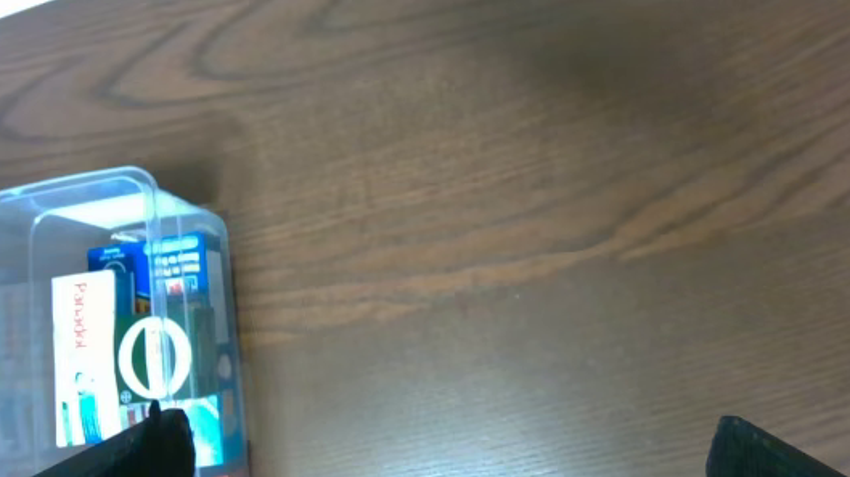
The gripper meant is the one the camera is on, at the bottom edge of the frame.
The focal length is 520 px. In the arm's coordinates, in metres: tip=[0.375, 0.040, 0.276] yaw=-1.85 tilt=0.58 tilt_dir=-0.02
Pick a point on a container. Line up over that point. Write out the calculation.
Container: pixel (63, 227)
Going straight down, the gripper lands at: (517, 363)
Offset right in the picture ~ -0.332 m
Offset up in the picture ~ 0.095 m
Picture right, in the arm's axes = (cos(yaw), sin(yaw)) = (cos(-1.85), sin(-1.85)) = (-0.276, -0.961)
Picture up, in the arm's axes = (-sin(yaw), cos(yaw)) = (0.961, -0.276)
Move = offset right * picture right + offset up * picture up = -0.332 * (-0.276, -0.961) + 0.095 * (0.961, -0.276) = (0.183, 0.293) m
New position = tip + move = (0.375, 0.040) + (0.183, 0.293) = (0.558, 0.333) m
Distance to move = sqrt(0.183**2 + 0.293**2) = 0.345 m
Already lined up (within 0.02 m)? 0.345 >= 0.02, so no
